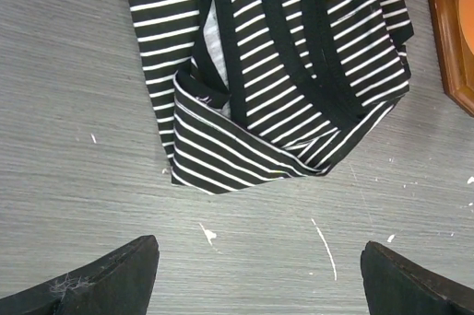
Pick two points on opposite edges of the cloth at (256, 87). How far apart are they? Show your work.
Real size ≈ 20.1 cm
Edges: (147, 87), (408, 87)
Size in pixels = 408 - 147 = 261 px
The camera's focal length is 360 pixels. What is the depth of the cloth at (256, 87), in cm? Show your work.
Depth = focal length · real size / size in pixels = 360 · 20.1 / 261 = 27.7 cm
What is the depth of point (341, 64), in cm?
28.5
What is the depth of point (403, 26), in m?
0.287
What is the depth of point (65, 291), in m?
0.086
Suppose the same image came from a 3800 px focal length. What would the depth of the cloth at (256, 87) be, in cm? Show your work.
Depth = focal length · real size / size in pixels = 3800 · 20.1 / 261 = 292.6 cm
